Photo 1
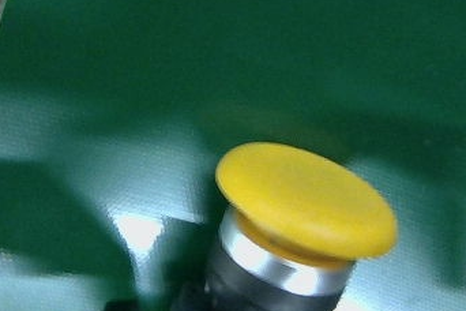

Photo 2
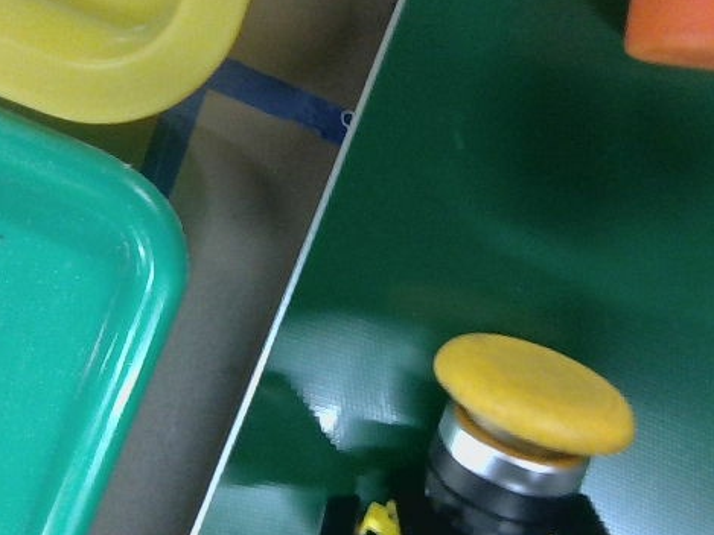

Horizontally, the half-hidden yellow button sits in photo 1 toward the right.
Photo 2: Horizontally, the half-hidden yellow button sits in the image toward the right.
